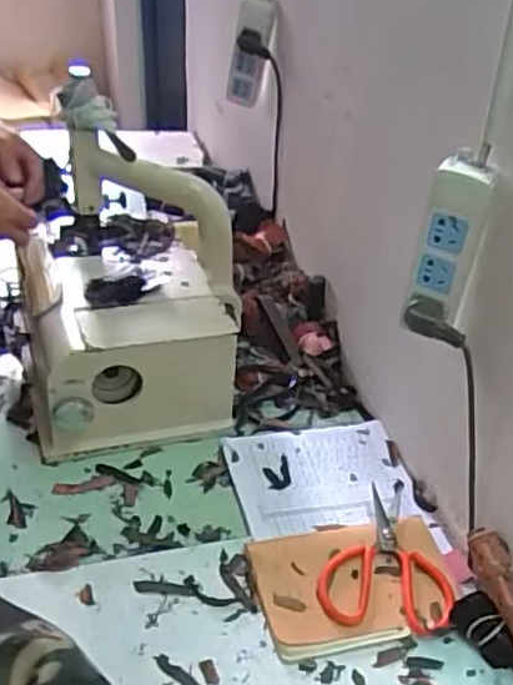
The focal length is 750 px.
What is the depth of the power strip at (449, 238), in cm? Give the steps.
Edges: (469, 154), (432, 320)
True size parallel to the image plane ≈ 15.7 cm
Size in the image = √((469 - 432)² + (320 - 154)²) = 170 px
Distance = focal length · true size / size in the image = 750 · 15.7 / 170 = 69.3 cm
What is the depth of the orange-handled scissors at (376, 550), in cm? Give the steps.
Edges: (374, 488), (435, 633)
True size parallel to the image plane ≈ 17.0 cm
Size in the image = √((435 - 374)² + (633 - 488)²) = 157 px
Distance = focal length · true size / size in the image = 750 · 17.0 / 157 = 81.2 cm
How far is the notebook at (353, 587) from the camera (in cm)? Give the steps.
Edges: (259, 607), (446, 567)
True size parallel to the image plane ≈ 19.8 cm
Size in the image = √((446 - 259)² + (607 - 567)²) = 191 px
Distance = focal length · true size / size in the image = 750 · 19.8 / 191 = 77.7 cm
